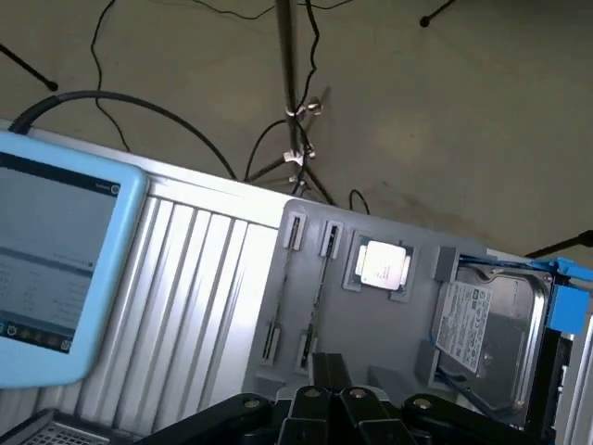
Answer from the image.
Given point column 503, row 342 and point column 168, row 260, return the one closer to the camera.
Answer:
point column 503, row 342
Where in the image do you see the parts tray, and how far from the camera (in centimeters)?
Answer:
column 371, row 324, 35.8 cm
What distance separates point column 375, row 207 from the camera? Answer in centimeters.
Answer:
approximately 121.9 cm
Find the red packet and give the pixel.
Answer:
not in the image
